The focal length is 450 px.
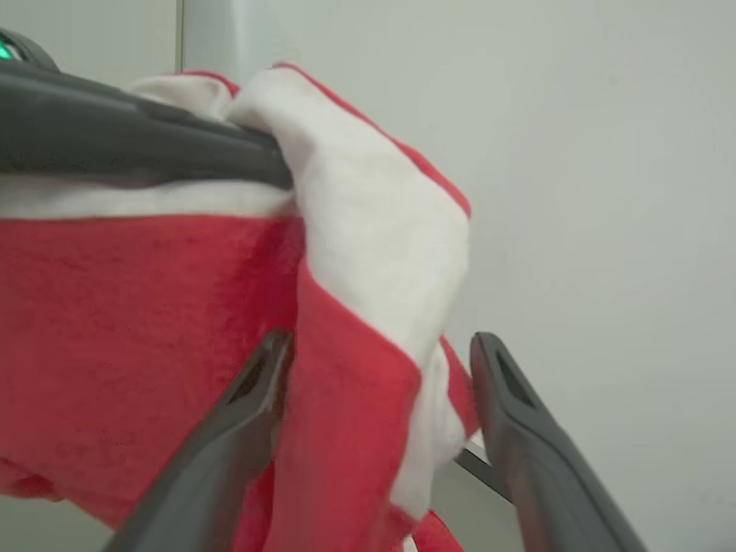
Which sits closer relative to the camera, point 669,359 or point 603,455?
point 669,359

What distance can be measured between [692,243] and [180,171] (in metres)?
0.537

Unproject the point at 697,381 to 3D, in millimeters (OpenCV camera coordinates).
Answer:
(380, 121, 479)

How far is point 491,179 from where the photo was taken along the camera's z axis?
60.8 centimetres

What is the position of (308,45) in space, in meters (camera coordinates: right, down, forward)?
(-0.101, -0.387, 0.784)

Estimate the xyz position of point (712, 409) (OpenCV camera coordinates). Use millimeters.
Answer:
(397, 152, 474)

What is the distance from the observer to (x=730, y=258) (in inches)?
17.37

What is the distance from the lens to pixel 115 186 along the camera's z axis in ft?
0.287

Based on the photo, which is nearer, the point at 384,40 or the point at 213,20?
the point at 384,40

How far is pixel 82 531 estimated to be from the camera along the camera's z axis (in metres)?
0.452

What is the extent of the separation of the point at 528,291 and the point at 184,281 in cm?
57.1

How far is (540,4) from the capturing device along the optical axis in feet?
1.720

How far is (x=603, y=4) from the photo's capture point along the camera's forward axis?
0.480 m

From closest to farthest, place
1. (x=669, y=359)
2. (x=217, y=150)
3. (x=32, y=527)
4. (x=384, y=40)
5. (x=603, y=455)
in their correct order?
(x=217, y=150), (x=32, y=527), (x=669, y=359), (x=603, y=455), (x=384, y=40)

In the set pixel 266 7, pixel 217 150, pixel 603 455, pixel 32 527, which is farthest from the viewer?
pixel 266 7

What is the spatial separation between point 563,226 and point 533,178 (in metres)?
0.072

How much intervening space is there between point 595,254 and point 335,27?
53.4 cm

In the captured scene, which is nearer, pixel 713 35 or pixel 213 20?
pixel 713 35

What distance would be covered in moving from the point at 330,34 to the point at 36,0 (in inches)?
16.36

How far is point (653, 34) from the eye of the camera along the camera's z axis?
454mm

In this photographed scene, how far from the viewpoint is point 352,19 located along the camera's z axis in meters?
0.713

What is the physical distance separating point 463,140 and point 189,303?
23.25 inches

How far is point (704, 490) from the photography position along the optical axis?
49.1cm
